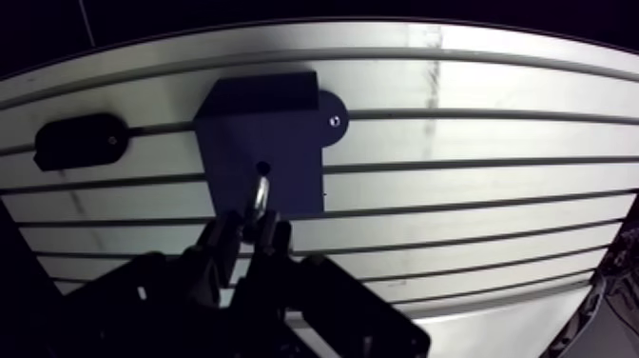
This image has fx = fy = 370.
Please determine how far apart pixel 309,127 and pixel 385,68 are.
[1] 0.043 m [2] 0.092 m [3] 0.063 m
2
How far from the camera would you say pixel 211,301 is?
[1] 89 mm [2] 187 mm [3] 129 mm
3
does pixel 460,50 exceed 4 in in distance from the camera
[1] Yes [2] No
1
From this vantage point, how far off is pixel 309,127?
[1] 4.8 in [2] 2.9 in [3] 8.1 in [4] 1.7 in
3
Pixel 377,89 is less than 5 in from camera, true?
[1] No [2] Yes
1
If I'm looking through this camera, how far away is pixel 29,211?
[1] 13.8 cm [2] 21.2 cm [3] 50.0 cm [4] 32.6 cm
4
